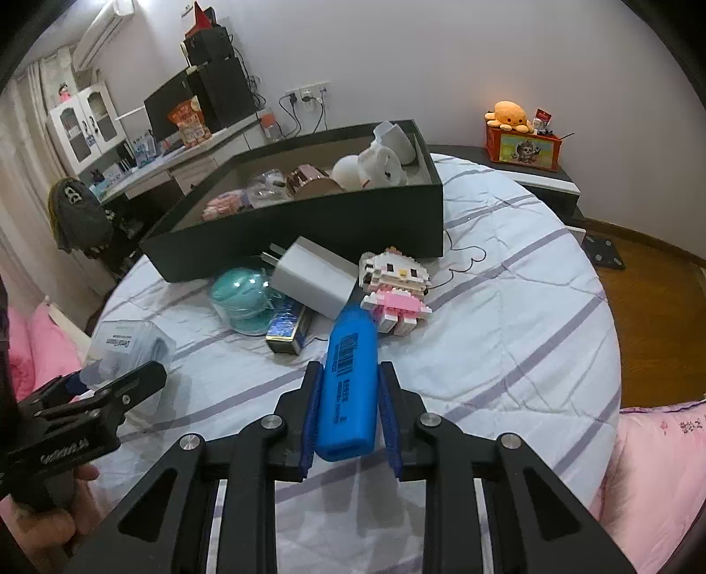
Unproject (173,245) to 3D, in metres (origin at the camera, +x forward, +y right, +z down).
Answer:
(0.206, -0.157, -0.051)

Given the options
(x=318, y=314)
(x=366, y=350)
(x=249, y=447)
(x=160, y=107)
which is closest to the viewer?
(x=249, y=447)

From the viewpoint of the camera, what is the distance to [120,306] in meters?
0.26

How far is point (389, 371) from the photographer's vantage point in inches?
4.29

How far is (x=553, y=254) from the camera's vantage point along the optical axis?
17.2 cm

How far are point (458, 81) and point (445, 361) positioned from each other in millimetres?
1320

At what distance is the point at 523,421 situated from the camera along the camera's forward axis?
108 mm

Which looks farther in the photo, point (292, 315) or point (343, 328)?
point (292, 315)

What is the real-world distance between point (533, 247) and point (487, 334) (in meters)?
0.10

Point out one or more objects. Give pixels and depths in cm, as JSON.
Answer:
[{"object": "blue highlighter", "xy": [349, 380], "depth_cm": 10.5}, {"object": "charger", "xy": [313, 278], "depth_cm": 16.5}]

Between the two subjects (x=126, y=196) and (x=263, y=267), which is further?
(x=126, y=196)

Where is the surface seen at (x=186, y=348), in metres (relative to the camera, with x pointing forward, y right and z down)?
(0.190, -0.130, 0.037)

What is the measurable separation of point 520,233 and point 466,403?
155mm

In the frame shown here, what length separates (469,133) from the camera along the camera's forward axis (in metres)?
1.03

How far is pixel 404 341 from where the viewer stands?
0.16 meters

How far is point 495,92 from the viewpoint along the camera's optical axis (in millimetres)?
821

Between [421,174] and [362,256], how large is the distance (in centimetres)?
16.8

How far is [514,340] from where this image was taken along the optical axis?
13.9 cm
